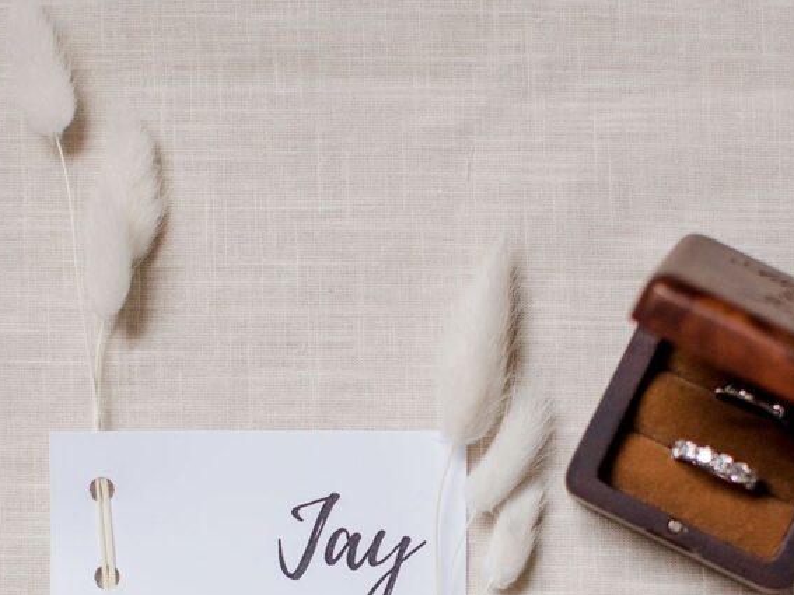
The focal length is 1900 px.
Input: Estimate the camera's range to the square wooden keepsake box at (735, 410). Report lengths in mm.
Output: 389
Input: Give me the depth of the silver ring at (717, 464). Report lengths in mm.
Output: 384
